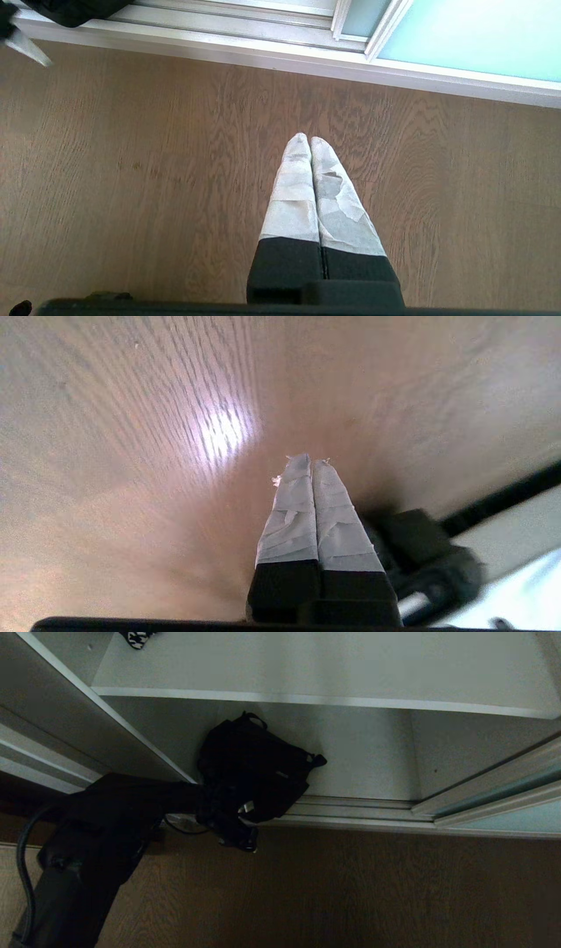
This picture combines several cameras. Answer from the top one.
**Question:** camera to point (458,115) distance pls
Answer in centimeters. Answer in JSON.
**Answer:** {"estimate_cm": 65.2}

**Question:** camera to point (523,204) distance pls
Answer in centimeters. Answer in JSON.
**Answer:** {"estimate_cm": 64.7}

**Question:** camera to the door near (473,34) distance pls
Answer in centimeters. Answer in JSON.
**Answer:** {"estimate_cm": 43.6}

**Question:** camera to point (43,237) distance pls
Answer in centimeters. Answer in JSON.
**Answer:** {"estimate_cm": 60.8}

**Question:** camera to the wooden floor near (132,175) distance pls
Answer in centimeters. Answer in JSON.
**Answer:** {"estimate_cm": 62.5}

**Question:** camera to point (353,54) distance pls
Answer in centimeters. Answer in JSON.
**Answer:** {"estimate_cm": 57.5}

